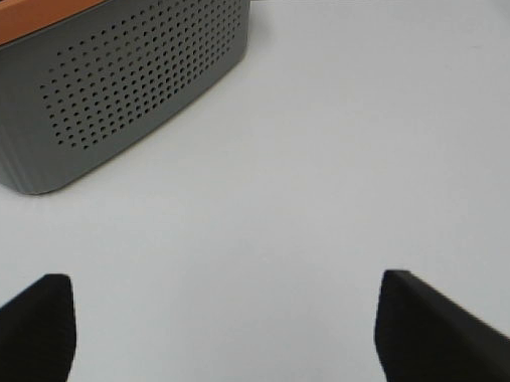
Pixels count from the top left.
How far is the basket at (126, 68) from the end effector fingertips?
Answer:
35 cm.
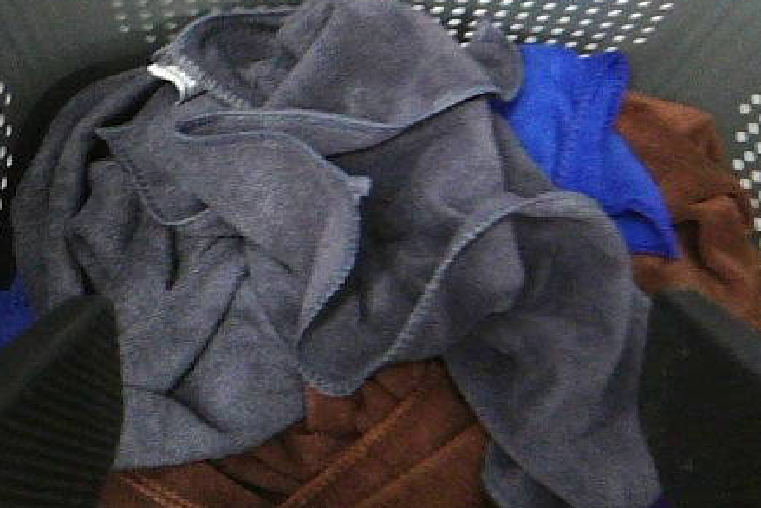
How far is the brown cloth at (351, 482) from the end effector fingertips?
Answer:
20 cm.
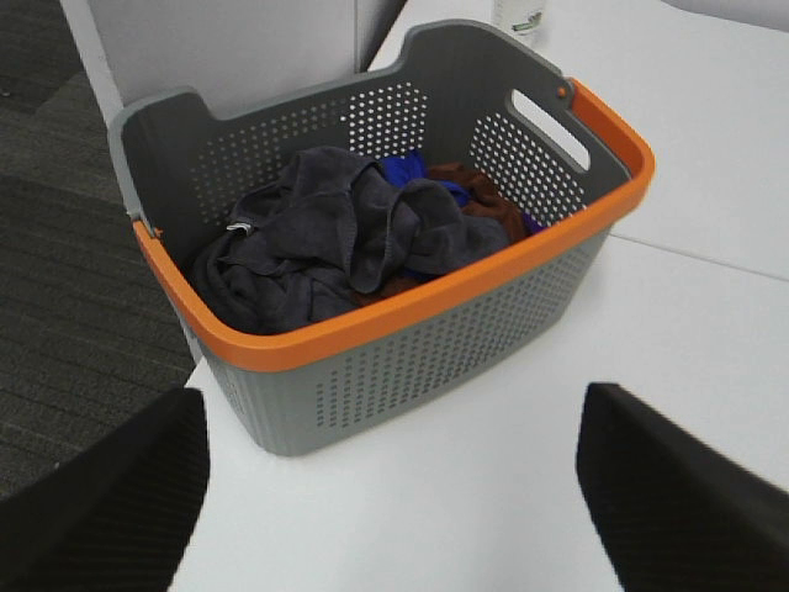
How far is the towel at (323, 237) from the end effector fingertips?
Answer:
41 cm.
